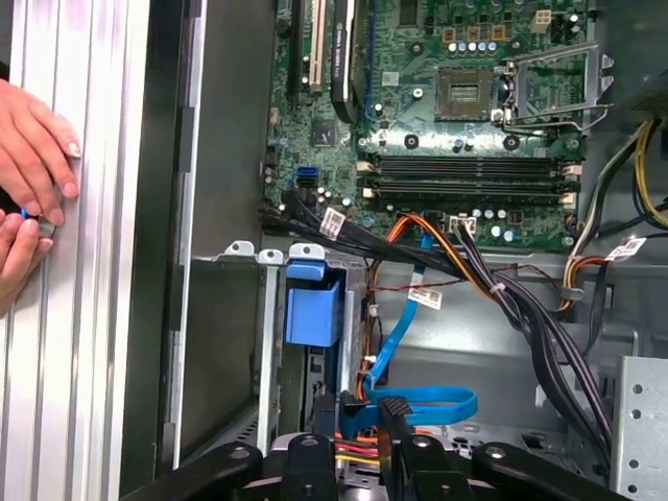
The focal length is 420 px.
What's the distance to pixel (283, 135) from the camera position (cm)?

35.1 centimeters

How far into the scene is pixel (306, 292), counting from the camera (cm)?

19.8 centimeters

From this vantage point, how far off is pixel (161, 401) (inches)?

7.7 inches

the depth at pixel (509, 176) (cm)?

30.8 centimeters

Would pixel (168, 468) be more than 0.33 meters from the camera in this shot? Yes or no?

No

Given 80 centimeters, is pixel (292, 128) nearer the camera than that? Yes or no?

Yes

